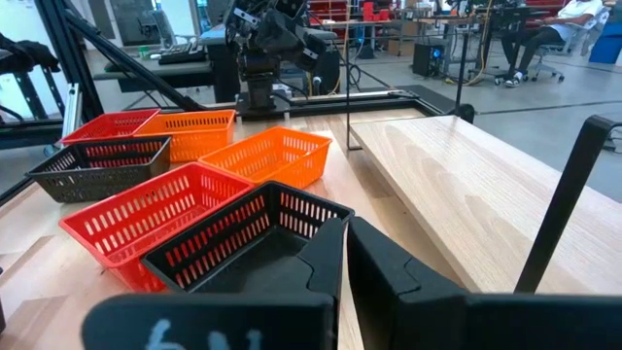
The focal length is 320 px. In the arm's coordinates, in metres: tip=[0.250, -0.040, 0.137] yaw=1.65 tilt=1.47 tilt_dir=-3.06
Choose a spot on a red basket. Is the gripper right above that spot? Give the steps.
Red basket: at (130, 223)
Where the gripper would land: below the image
Gap right in the image ~ -0.225 m
Gap up in the image ~ 0.205 m
Image right, in the arm's axes = (cos(yaw), sin(yaw)) = (cos(1.65), sin(1.65)) = (-0.079, 0.997)
Image up, in the arm's axes = (-sin(yaw), cos(yaw)) = (-0.997, -0.079)
Move = gap right * image right + gap up * image up = -0.225 * (-0.079, 0.997) + 0.205 * (-0.997, -0.079) = (-0.187, -0.241) m
Target = tip + move = (0.250, -0.040) + (-0.187, -0.241) = (0.063, -0.281) m
Length of the move = sqrt((-0.187)**2 + (-0.241)**2) = 0.305 m
Lined up (within 0.02 m)? 0.305 >= 0.02, so no
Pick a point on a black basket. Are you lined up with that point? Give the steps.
Black basket: at (93, 169)
Where the gripper would land: below the image
Gap right in the image ~ -0.313 m
Gap up in the image ~ 0.292 m
Image right, in the arm's axes = (cos(yaw), sin(yaw)) = (cos(1.65), sin(1.65)) = (-0.079, 0.997)
Image up, in the arm's axes = (-sin(yaw), cos(yaw)) = (-0.997, -0.079)
Move = gap right * image right + gap up * image up = -0.313 * (-0.079, 0.997) + 0.292 * (-0.997, -0.079) = (-0.266, -0.335) m
Target = tip + move = (0.250, -0.040) + (-0.266, -0.335) = (-0.016, -0.375) m
Length of the move = sqrt((-0.266)**2 + (-0.335)**2) = 0.428 m
Lined up (within 0.02 m)? 0.428 >= 0.02, so no
